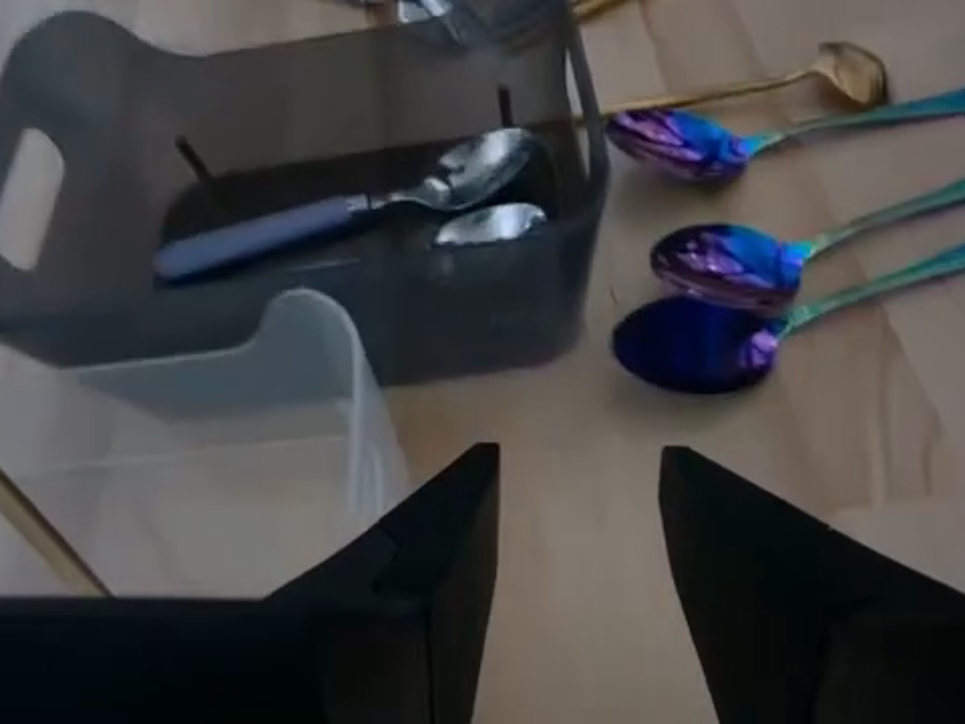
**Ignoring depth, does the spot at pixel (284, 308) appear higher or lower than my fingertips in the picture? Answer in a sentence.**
In the picture, the spot at pixel (284, 308) appears higher than the fingertips.

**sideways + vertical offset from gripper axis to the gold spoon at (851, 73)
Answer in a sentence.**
You'd go 130 mm right and 80 mm up.

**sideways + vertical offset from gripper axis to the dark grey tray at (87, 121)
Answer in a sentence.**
You'd go 182 mm left and 60 mm up.

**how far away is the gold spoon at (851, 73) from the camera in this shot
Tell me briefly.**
Approximately 285 mm.

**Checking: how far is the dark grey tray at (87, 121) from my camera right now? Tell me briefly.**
Around 248 mm.

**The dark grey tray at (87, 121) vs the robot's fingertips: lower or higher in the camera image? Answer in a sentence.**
The dark grey tray at (87, 121) is higher in the camera image.

